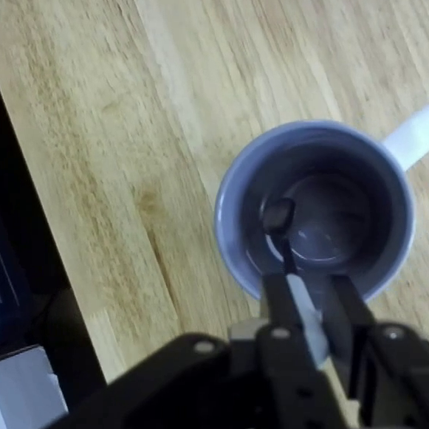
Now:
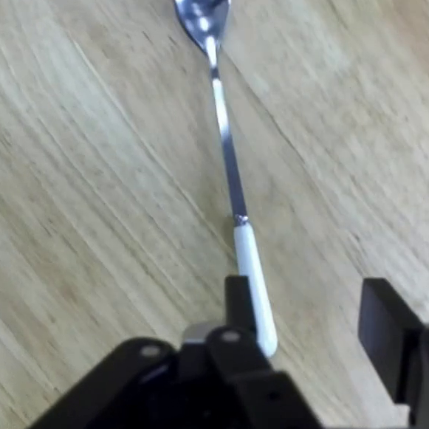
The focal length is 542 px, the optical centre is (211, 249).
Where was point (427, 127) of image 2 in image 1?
out of view
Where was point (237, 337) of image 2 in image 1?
on the gripper
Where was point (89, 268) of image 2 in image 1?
[405, 67]
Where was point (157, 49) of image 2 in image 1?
out of view
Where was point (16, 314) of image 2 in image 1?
[343, 89]
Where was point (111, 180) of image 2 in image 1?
out of view
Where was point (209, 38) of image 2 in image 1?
out of view
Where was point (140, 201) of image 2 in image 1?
out of view
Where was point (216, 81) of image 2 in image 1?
out of view
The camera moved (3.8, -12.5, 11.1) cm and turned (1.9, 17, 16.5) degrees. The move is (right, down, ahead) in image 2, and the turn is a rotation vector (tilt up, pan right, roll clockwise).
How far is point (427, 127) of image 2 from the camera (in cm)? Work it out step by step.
In image 1: out of view, so can't triangulate
Depth by eye ≈ 25.2 cm
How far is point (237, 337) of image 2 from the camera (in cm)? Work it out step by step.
In image 1: it moves with the camera, so can't triangulate
Depth by eye ≈ 12.6 cm
